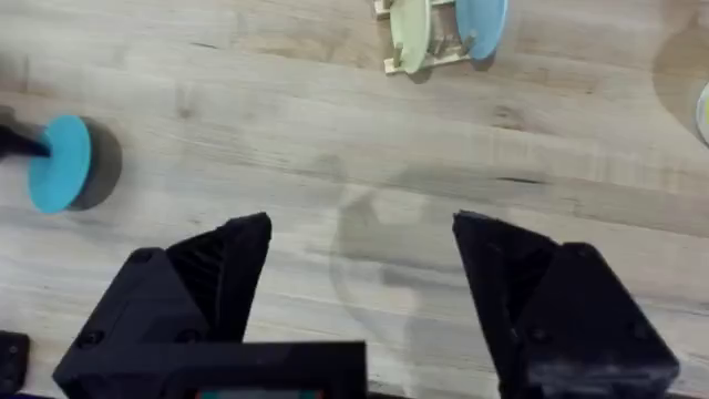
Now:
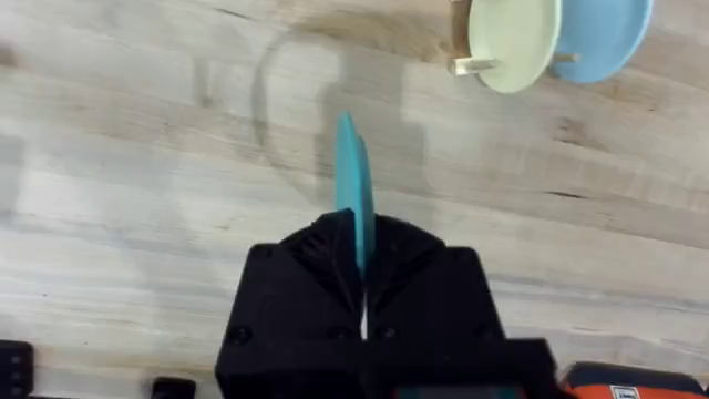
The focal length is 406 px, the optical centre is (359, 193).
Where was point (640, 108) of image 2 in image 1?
[577, 91]
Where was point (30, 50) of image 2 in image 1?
[63, 84]
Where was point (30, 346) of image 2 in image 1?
[28, 338]
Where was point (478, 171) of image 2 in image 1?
[424, 160]
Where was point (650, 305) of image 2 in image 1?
[657, 306]
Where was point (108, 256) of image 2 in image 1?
[100, 250]
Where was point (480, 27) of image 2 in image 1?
[398, 30]
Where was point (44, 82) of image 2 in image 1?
[69, 107]
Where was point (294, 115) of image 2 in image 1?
[254, 120]
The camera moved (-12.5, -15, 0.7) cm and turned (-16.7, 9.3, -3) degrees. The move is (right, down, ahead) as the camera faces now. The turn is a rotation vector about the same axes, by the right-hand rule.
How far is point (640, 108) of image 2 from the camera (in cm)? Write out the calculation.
Match in image 1: (577, 91)
Lens distortion: small
Without the rotation = (577, 91) rotated by (16.7, -9.3, 3) degrees = (526, -24)
Parallax in y = -24 − 108 = -132 px
Pixels from centre = -24 − 193 = -217 px
Depth = (focal length × move down − pixels from centre × move ahead) ÷ parallax = (406 × (-15) − (-217) × 0.7) ÷ (-132) = (-6090 − (-151.9)) ÷ (-132) = -5938.1 ÷ (-132) = 45.0 cm
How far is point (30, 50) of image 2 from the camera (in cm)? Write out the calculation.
Match in image 1: (63, 84)
Lens distortion: small
Without the rotation = (63, 84) rotated by (16.7, -9.3, 3) degrees = (-103, -115)
Parallax in y = -115 − 50 = -165 px
Pixels from centre = -115 − 193 = -308 px
Depth = (focal length × move down − pixels from centre × move ahead) ÷ parallax = (406 × (-15) − (-308) × 0.7) ÷ (-165) = (-6090 − (-215.6)) ÷ (-165) = -5874.4 ÷ (-165) = 35.6 cm
